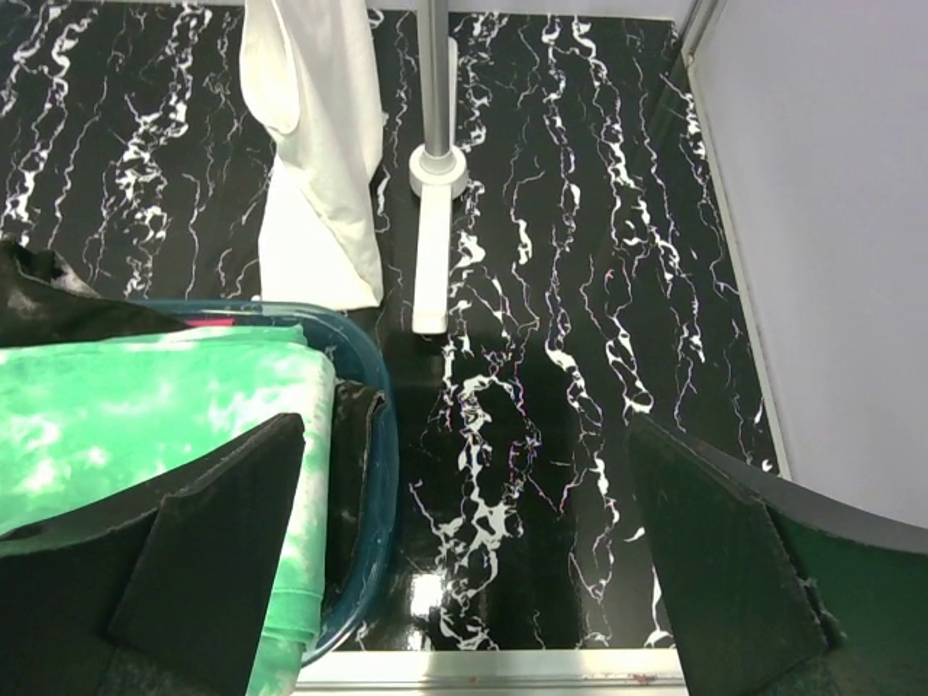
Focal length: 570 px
<question>how far is the white cloth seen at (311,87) off the gripper centerline, left or right, in cm?</question>
<answer>9.4 centimeters left</answer>
<question>Going 50 centimeters along the direction the fingers point: short of the white cloth still? (yes/no)</question>
<answer>No</answer>
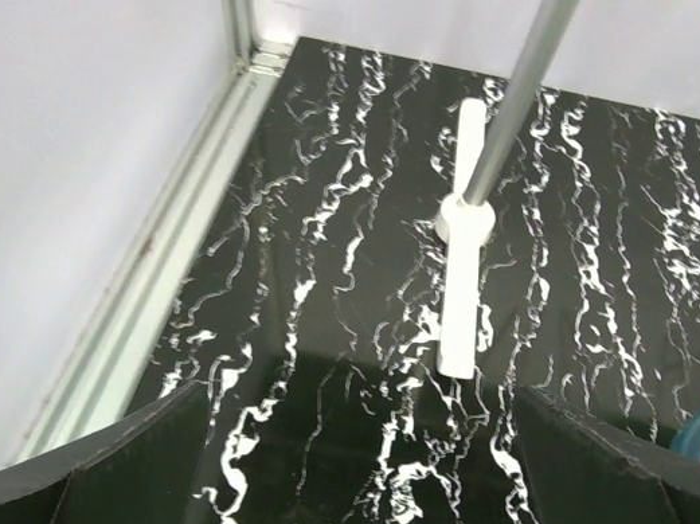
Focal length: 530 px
<question>how far is the oval teal plastic basket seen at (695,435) off the gripper centerline, left or right, in cm?</question>
<answer>24.5 centimeters right</answer>
<question>Going 30 centimeters along the direction the fingers point: short of the oval teal plastic basket still? (yes/no)</question>
<answer>No</answer>
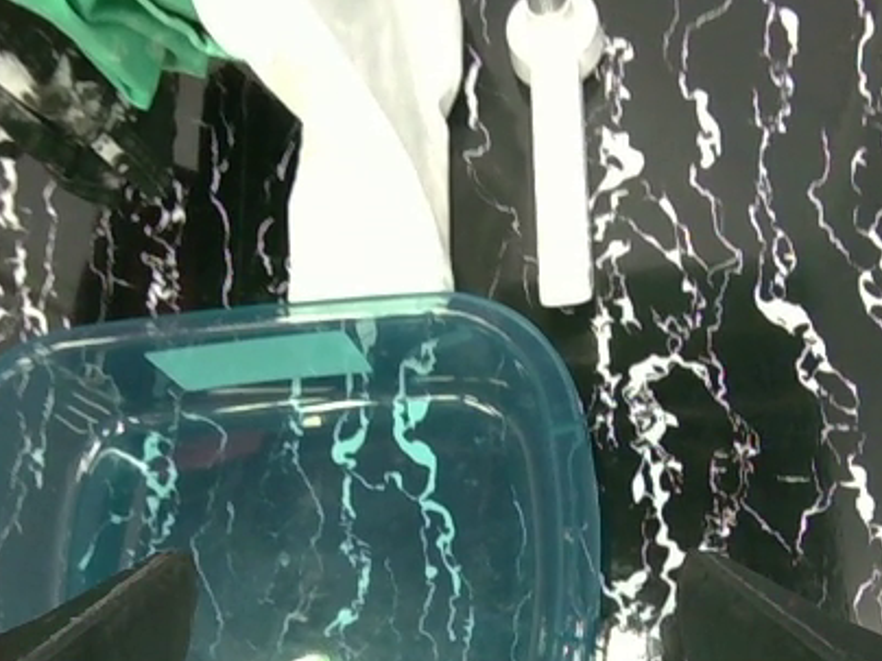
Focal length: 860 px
<question>how far is the translucent teal plastic tub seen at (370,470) off the gripper centerline, left or right, in cm?</question>
<answer>4.1 centimeters left</answer>
<question>Going 30 centimeters along the direction the fingers point: short of the translucent teal plastic tub still? (yes/no)</question>
<answer>No</answer>
